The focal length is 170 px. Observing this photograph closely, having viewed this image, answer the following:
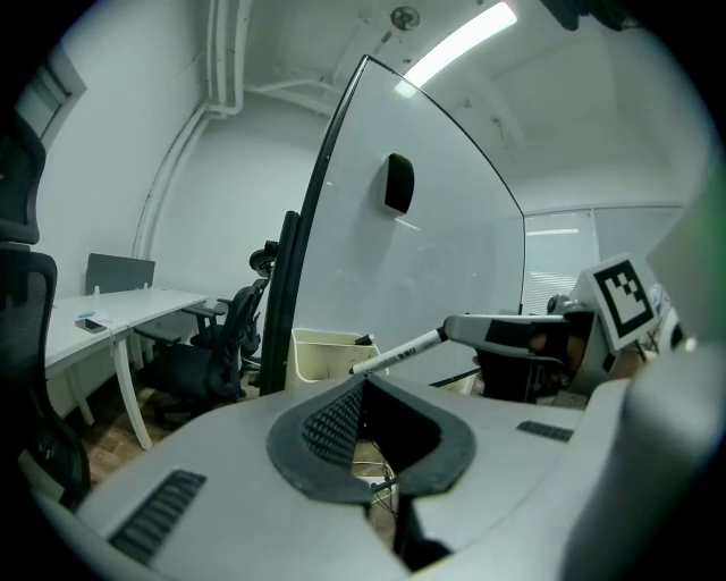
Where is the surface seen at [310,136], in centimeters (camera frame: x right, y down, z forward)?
(-71.2, -206.4, 178.7)

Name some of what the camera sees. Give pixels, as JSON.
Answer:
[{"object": "marker", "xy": [397, 350]}]

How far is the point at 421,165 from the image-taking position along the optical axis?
0.339 meters

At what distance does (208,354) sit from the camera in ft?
2.865

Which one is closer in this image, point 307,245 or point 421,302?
point 307,245

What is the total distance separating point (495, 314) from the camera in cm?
59.2

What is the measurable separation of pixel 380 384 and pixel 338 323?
188mm

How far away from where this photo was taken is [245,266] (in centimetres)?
162.2

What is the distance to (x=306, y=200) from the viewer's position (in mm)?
233

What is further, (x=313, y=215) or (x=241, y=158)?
(x=241, y=158)

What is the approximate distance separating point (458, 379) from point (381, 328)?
15.44 inches

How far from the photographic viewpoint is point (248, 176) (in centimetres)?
151.0

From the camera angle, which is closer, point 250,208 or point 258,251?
point 258,251

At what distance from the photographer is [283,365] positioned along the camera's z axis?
231mm

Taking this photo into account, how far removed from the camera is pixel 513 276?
69.0 cm

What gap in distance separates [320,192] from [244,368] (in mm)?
1977

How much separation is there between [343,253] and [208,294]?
1952 millimetres

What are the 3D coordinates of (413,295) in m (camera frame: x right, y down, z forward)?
(0.105, 0.011, 0.349)
